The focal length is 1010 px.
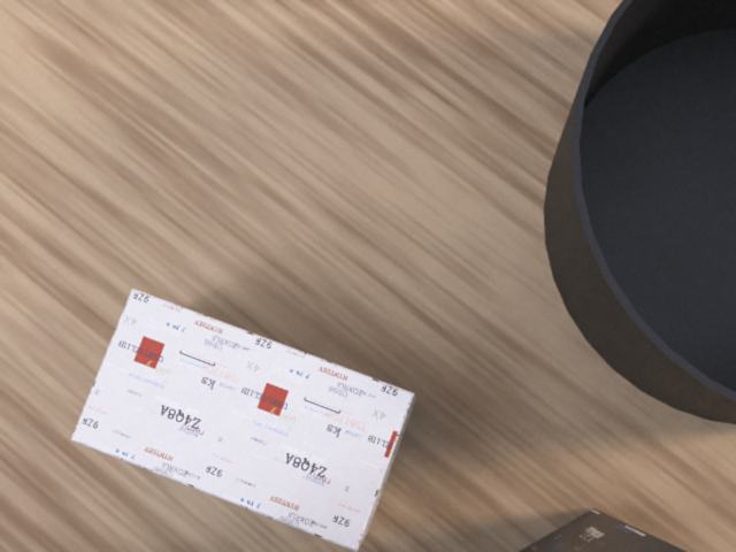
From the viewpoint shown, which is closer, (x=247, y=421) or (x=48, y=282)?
(x=247, y=421)

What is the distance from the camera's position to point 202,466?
40.0 centimetres

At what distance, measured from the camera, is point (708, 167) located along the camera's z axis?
1.572ft

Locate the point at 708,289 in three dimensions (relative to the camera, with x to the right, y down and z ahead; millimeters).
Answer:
(159, 6, 470)

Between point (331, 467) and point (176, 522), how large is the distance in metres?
0.114

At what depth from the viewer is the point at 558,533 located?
0.449 metres

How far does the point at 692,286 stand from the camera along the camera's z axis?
1.545 ft

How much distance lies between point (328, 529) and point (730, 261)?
0.227 m

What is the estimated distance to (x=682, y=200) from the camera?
0.477 m

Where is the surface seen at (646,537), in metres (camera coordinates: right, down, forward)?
(0.095, 0.089, 0.343)

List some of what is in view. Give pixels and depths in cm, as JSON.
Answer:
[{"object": "box", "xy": [245, 419], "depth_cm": 40.2}]

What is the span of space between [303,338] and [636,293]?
15.8 centimetres

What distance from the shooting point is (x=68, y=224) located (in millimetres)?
497

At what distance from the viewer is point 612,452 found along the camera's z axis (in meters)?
0.466

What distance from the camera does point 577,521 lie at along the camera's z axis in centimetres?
45.0

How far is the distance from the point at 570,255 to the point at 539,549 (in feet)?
0.423

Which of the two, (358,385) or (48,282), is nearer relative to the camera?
(358,385)
